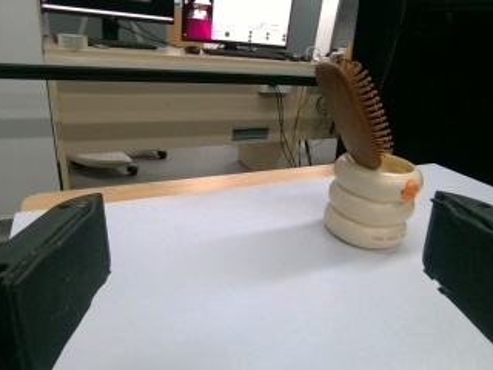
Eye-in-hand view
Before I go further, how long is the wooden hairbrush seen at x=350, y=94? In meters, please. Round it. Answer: Approx. 0.12 m.
